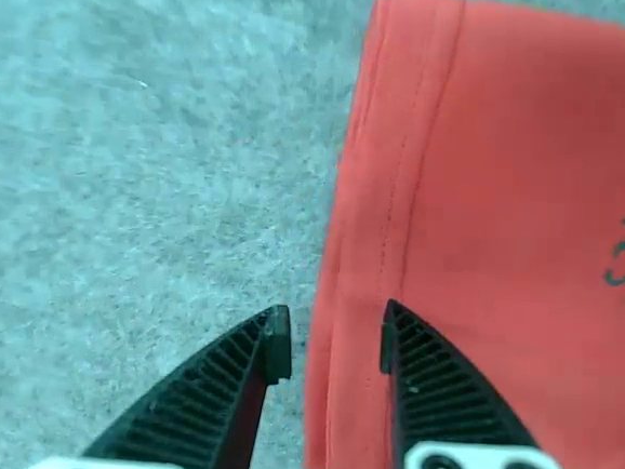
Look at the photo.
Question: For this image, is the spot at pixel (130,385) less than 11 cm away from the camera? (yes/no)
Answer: no

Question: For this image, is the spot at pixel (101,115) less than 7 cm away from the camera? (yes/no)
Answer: no

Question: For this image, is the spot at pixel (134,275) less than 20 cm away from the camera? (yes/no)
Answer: yes

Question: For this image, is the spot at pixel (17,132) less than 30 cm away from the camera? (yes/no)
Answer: yes

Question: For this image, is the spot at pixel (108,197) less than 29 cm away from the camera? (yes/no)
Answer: yes

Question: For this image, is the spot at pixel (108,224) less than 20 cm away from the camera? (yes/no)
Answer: yes

